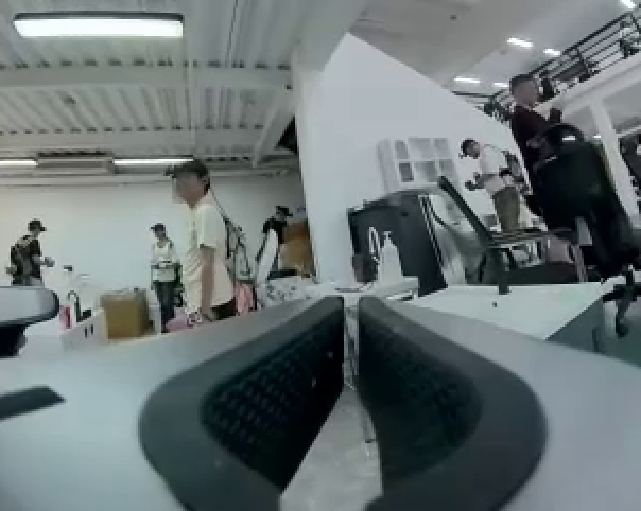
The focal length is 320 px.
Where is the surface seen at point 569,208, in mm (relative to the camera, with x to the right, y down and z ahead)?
(1335, -166, 1463)

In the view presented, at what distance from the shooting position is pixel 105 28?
1.522 metres

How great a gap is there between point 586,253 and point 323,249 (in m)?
1.831

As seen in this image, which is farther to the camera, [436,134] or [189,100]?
[436,134]

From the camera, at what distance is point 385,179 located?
3727mm

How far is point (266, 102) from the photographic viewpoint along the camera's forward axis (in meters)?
3.673

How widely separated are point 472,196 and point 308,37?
283.5cm

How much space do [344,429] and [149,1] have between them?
3073 millimetres

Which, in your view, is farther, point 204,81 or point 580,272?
point 204,81

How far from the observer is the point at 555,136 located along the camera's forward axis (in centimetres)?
135.4

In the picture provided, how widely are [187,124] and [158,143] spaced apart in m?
0.544

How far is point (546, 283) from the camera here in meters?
1.283

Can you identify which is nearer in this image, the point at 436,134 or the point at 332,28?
the point at 332,28

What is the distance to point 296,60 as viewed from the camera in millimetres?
2618

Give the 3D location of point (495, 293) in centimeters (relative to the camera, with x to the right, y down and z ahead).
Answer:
(64.7, 17.4, 115.8)

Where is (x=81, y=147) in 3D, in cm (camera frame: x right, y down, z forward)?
(-336.8, -126.1, 383.3)

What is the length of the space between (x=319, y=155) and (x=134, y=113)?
2.640m

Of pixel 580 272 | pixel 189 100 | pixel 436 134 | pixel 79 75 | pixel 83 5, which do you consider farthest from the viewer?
pixel 436 134

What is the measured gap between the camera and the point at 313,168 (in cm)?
262.7

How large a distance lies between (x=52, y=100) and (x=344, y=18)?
3.439m

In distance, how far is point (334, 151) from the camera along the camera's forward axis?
8.779 feet

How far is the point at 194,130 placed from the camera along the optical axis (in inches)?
160.90

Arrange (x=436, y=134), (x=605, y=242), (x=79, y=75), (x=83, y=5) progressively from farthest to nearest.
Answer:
(x=436, y=134) → (x=79, y=75) → (x=83, y=5) → (x=605, y=242)
